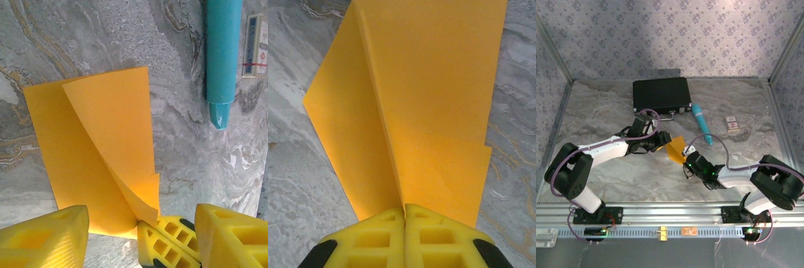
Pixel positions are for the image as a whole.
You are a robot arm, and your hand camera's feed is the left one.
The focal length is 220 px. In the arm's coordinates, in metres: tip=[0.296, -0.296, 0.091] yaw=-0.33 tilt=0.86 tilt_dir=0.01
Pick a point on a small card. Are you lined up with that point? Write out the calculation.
Small card: at (256, 37)
Going straight down, the gripper lands at: (56, 173)
Gap right in the picture: about 0.310 m
Gap up in the picture: about 0.131 m
Picture right, in the arm's axes = (cos(yaw), sin(yaw)) = (cos(-0.33), sin(-0.33)) = (0.946, -0.324)
Picture up, in the arm's axes = (-sin(yaw), cos(yaw)) = (0.324, 0.946)
Move = gap right * picture right + gap up * picture up = 0.310 * (0.946, -0.324) + 0.131 * (0.324, 0.946) = (0.336, 0.023) m
Goal = tip + move = (0.296, -0.296) + (0.336, 0.023) = (0.632, -0.273) m
Length of the move = sqrt(0.336^2 + 0.023^2) = 0.337 m
Lined up (within 0.02 m)? 0.337 >= 0.02, so no
